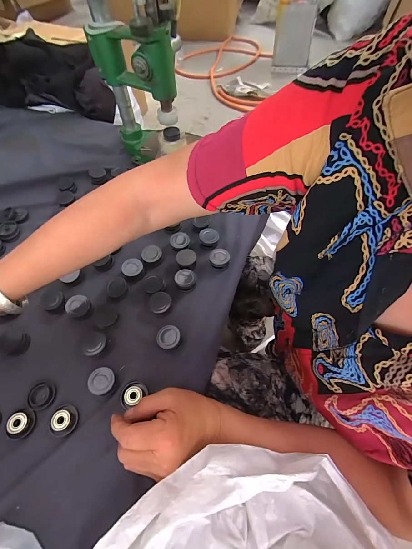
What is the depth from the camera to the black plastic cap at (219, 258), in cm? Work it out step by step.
Opposite edges: (209, 258), (230, 258)
Real span across the view ≈ 3.5 cm
Span in pixels = 230 - 209 = 21 px
Focal length ≈ 270 px
Depth = focal length × real span / span in pixels = 270 × 3.5 / 21 = 45.0 cm
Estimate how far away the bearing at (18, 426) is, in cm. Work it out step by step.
Opposite edges: (5, 423), (34, 423)
Real span across the view ≈ 3.5 cm
Span in pixels = 34 - 5 = 29 px
Depth = focal length × real span / span in pixels = 270 × 3.5 / 29 = 32.6 cm
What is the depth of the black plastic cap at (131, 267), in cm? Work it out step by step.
Opposite edges: (121, 267), (143, 267)
Real span across the view ≈ 3.5 cm
Span in pixels = 143 - 121 = 22 px
Depth = focal length × real span / span in pixels = 270 × 3.5 / 22 = 43.0 cm
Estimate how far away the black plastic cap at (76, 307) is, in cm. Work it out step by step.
Opposite edges: (64, 306), (91, 306)
Real span across the view ≈ 4.0 cm
Span in pixels = 91 - 64 = 27 px
Depth = focal length × real span / span in pixels = 270 × 4.0 / 27 = 40.0 cm
